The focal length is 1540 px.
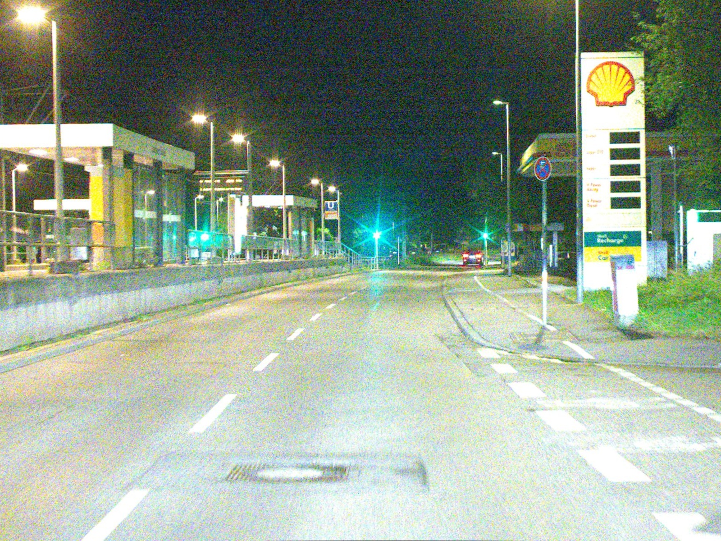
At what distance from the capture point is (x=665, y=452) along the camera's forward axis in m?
11.3

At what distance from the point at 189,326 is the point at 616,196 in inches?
589

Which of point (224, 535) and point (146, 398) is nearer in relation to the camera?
point (224, 535)

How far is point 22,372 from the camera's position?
17.6m

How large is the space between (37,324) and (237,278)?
23138 millimetres

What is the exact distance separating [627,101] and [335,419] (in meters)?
26.5

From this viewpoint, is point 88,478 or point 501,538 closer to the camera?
point 501,538

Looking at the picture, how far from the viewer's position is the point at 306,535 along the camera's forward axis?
8013mm

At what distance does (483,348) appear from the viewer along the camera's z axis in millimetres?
22791

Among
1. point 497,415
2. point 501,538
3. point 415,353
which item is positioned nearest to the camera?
point 501,538

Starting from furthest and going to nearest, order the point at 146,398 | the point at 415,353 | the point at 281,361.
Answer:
1. the point at 415,353
2. the point at 281,361
3. the point at 146,398

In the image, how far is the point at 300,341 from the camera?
23.6 m

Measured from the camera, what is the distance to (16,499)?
29.8 ft

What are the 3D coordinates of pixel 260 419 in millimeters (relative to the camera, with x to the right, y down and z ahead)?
(-859, 1265, 13263)

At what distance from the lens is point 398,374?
704 inches

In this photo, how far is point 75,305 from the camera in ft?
78.3

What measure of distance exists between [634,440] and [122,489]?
4400mm

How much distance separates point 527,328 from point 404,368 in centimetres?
701

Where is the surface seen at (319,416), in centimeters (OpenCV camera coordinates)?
(-36, 127, 1350)

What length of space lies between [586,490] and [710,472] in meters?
1.36

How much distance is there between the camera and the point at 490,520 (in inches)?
326

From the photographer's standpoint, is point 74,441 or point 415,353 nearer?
point 74,441

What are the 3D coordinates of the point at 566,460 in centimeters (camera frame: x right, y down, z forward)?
(144, 132, 1078)
